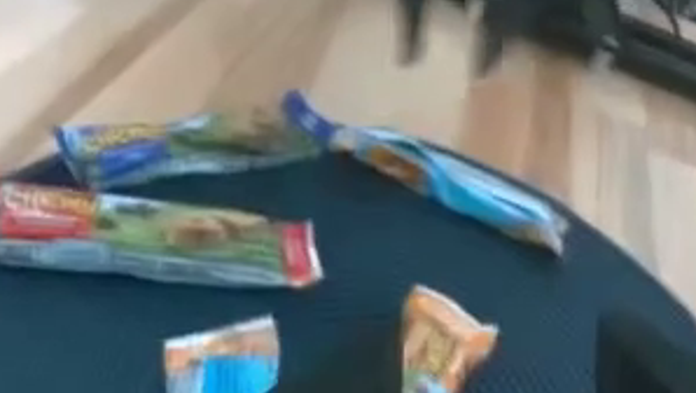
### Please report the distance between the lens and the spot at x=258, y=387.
approx. 10.3 inches

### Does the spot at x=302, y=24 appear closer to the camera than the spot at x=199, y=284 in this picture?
nope

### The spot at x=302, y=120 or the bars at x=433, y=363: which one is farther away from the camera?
the spot at x=302, y=120

